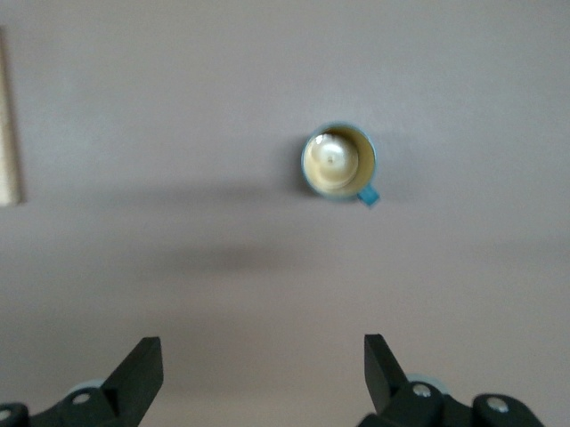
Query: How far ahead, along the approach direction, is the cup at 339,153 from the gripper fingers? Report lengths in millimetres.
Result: 311 mm
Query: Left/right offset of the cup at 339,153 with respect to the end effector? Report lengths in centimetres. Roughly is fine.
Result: 8 cm right
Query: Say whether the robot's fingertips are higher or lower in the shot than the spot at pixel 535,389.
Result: higher
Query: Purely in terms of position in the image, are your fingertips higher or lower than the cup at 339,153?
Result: lower
